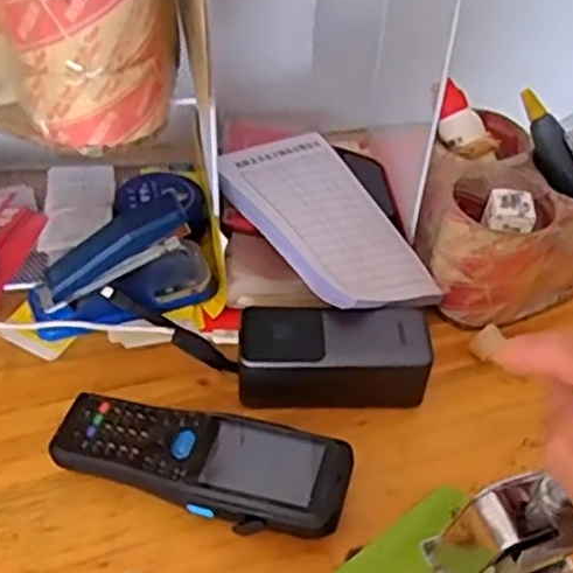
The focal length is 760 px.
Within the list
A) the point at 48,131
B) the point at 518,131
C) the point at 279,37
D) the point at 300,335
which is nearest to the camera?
the point at 48,131

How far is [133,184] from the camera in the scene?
62.7 cm

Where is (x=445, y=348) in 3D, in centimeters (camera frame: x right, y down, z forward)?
(11.6, 4.5, 54.2)

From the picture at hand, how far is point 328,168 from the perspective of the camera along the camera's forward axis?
62.0cm

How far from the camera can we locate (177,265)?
22.95 inches

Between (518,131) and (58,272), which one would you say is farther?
(518,131)

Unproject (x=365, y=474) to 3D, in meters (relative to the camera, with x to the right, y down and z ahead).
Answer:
(0.052, 0.123, 0.483)

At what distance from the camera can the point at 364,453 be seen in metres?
0.493

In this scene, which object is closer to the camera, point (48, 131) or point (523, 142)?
point (48, 131)

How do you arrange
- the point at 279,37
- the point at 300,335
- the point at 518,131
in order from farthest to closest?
the point at 279,37 → the point at 518,131 → the point at 300,335

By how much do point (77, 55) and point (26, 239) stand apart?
0.688 ft

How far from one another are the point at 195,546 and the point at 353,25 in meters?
0.664

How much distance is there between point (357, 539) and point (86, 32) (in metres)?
0.321

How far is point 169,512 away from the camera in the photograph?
45.7 cm

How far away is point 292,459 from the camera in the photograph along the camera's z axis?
0.525 metres

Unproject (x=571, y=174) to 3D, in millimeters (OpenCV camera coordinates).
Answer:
(215, -84, 566)

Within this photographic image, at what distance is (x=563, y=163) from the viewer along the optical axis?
0.568 m

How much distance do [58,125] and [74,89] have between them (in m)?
0.026

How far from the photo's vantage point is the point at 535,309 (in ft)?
1.916

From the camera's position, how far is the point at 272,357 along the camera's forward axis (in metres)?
0.484

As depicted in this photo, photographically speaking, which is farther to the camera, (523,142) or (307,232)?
(523,142)

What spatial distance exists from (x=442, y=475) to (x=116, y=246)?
10.75 inches

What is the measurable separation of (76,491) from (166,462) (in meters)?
0.063
